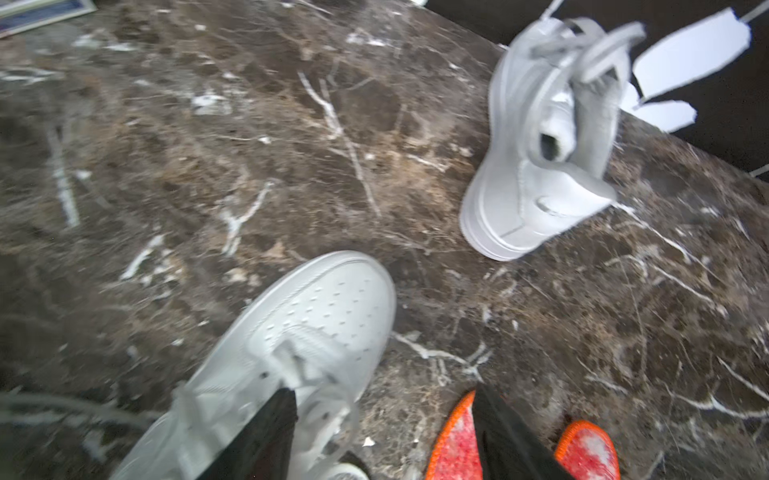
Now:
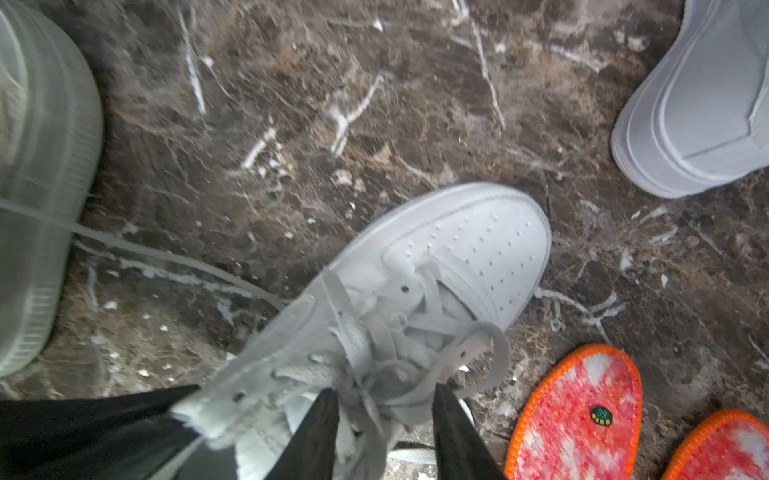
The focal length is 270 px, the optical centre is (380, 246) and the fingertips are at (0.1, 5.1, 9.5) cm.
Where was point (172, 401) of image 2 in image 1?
out of view
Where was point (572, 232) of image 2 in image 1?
[443, 296]
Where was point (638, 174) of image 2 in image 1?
[479, 246]
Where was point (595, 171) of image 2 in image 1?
[453, 245]
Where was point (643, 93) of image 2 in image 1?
[471, 188]
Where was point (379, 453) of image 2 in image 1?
out of view
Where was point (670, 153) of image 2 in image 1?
[491, 233]
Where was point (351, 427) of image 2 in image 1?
out of view
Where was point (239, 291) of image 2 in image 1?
[112, 419]
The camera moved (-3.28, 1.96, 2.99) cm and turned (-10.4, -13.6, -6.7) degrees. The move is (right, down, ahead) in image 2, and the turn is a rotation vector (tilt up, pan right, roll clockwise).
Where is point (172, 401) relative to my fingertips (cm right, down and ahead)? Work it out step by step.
Match in image 1: out of view, so can't triangulate
Estimated depth ≈ 11.2 cm
Right of the camera ≈ -8.7 cm
Down from the camera ≈ 6.0 cm
From the fingertips = (right, down, depth) - fingertips = (-8.7, 6.0, 11.2) - (0.1, 5.1, 9.5) = (-8.8, 0.9, 1.7) cm
Between the fingers? no
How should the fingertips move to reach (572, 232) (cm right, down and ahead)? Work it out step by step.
Match in image 1: (443, 296)
Lens distortion: small
Without the rotation = (443, 296) rotated by (10.4, 13.6, 6.7) degrees = (510, 260)
Shift in x = 510 - 572 = -62 px
Pixels from centre = 510 - 380 = 130 px
Depth = (focal length × move right - pixels from centre × move ahead) / shift = (270 × (-3.28) - 130 × 2.99) / (-62) = (-885.6 - 388.7) / (-62) = -1274.3 / (-62) = 20.6 cm
Right of the camera = (x - centre x) × depth / focal length = (572 - 380) × 20.6 / 270 = 14.6 cm
Down from the camera = (y - centre y) × depth / focal length = (232 - 246) × 20.6 / 270 = -1.1 cm
From the fingertips = (right, down, depth) - fingertips = (14.6, -1.1, 20.6) - (0.1, 5.1, 9.5) = (14.5, -6.2, 11.1) cm
Between the fingers? no
